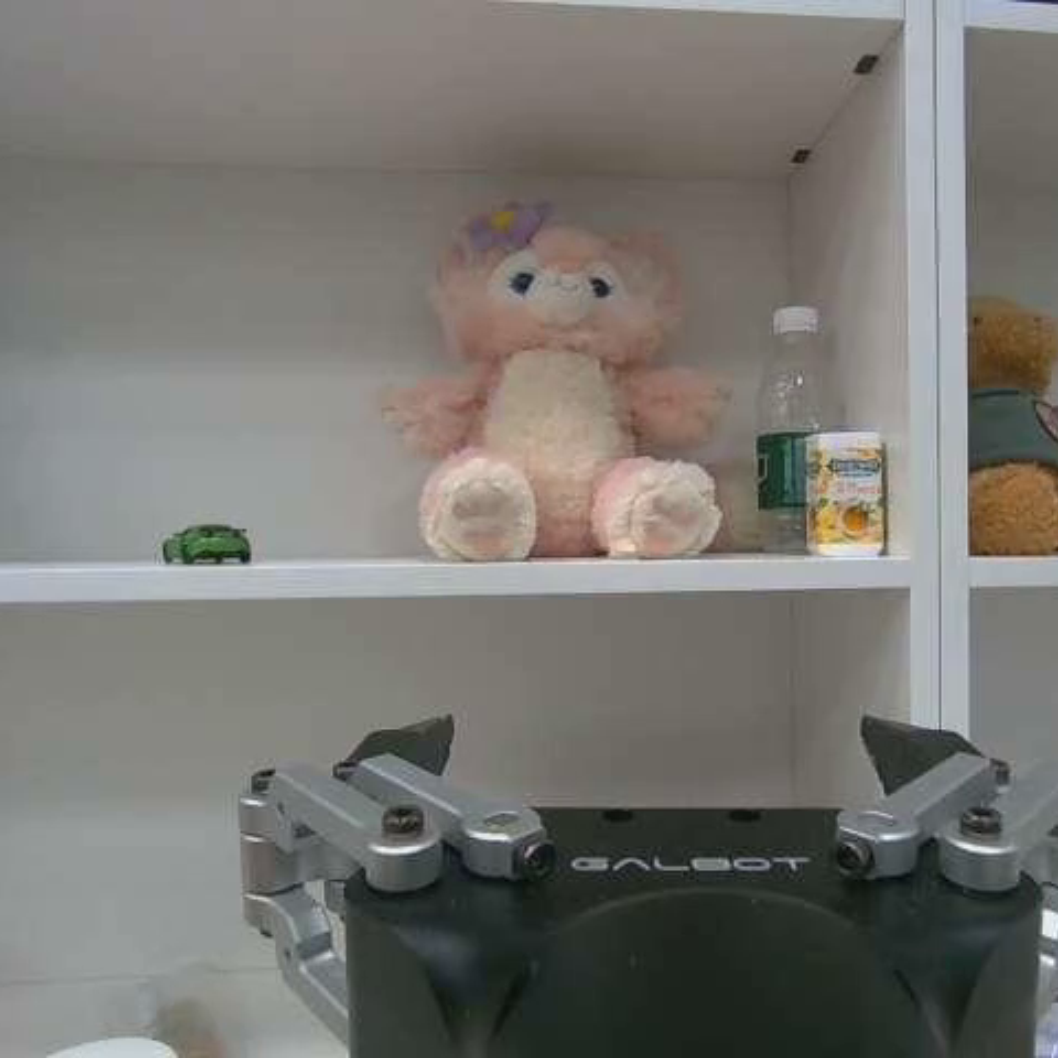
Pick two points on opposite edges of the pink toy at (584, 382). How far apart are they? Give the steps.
Real size ~ 20.9 cm
Edges: (426, 382), (717, 382)
Size in pixels = 717 - 426 = 291 px
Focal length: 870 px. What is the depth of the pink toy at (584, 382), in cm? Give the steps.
Distance from the camera = focal length * real size / size in pixels = 870 * 20.9 / 291 = 62.5 cm
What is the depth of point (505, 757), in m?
0.736
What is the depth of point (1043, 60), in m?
0.561
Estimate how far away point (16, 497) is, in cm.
69.5
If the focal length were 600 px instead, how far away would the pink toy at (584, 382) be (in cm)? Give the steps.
Distance from the camera = focal length * real size / size in pixels = 600 * 20.9 / 291 = 43.1 cm
